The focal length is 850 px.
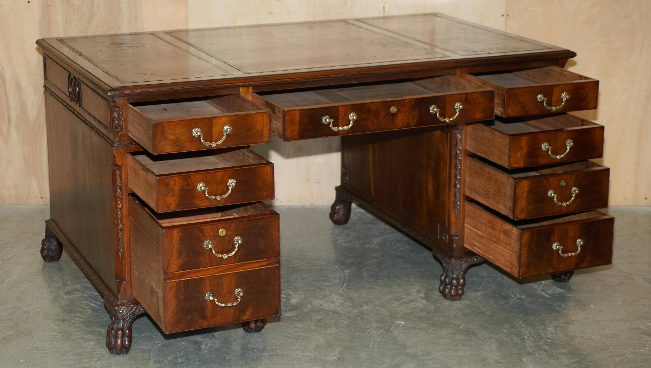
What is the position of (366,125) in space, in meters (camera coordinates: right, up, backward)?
(0.12, 0.17, -2.51)

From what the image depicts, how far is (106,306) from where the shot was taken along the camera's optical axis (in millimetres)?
2648

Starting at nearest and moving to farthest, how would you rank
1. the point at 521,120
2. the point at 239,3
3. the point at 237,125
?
the point at 237,125 < the point at 521,120 < the point at 239,3

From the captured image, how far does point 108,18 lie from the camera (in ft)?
11.6

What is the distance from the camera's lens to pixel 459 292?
2.96 m

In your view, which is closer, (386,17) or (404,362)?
(404,362)

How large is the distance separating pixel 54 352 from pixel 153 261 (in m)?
0.49

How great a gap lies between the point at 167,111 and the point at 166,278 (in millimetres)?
583

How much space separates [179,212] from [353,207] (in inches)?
52.7

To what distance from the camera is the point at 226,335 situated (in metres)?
2.69

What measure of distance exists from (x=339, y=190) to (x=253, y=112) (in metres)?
1.41

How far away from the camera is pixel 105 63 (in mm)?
2615

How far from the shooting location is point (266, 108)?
8.11ft

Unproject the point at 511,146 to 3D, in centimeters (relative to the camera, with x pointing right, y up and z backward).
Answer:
(58, 12, -263)

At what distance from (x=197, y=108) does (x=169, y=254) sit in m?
0.54

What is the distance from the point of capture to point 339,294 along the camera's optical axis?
2982 millimetres

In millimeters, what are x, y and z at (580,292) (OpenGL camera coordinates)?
(910, -386, -3023)

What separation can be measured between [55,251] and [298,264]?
3.01 feet

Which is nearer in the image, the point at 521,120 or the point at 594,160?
the point at 521,120

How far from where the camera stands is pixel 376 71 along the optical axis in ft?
8.64

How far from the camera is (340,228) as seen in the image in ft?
11.9

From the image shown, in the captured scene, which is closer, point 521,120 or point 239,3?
point 521,120

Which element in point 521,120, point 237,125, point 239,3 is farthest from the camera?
point 239,3
